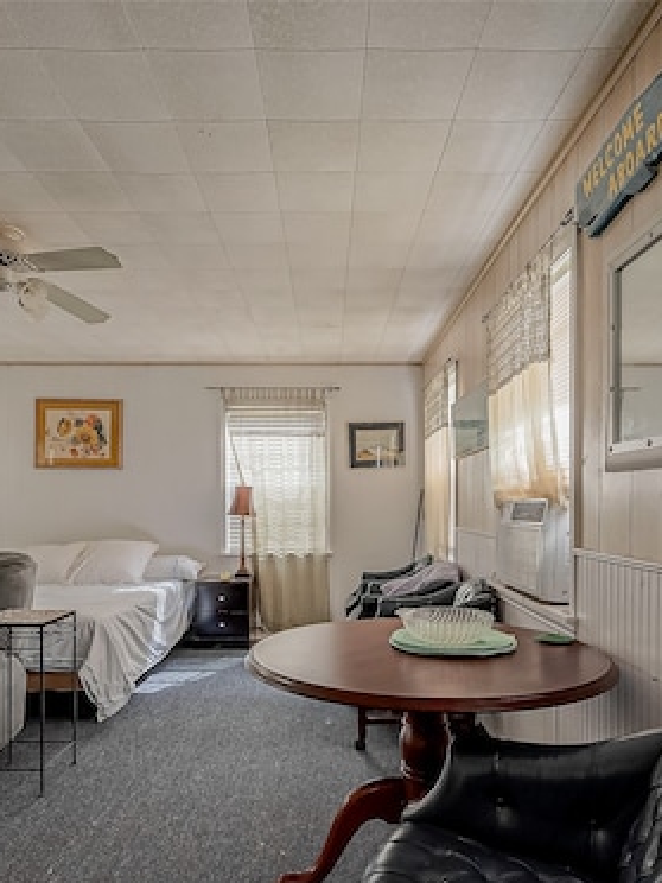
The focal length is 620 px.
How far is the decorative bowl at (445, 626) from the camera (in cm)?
189.6
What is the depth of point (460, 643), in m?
1.834
